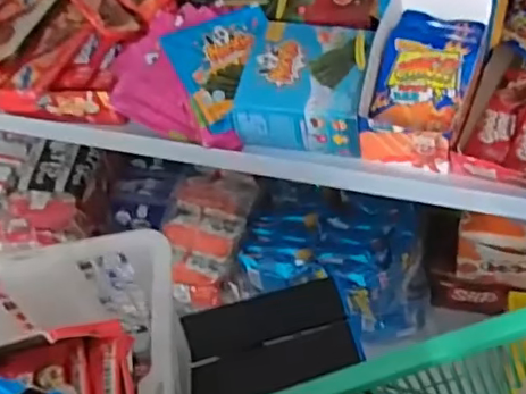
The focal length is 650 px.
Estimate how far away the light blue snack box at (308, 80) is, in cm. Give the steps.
Edges: (238, 85), (360, 96)
Physical size: about 13.1 cm
Size in the image = sqrt((360 - 238)^2 + (96 - 85)^2) = 122 px
Depth = focal length * physical size / size in the image = 650 * 13.1 / 122 = 69.8 cm
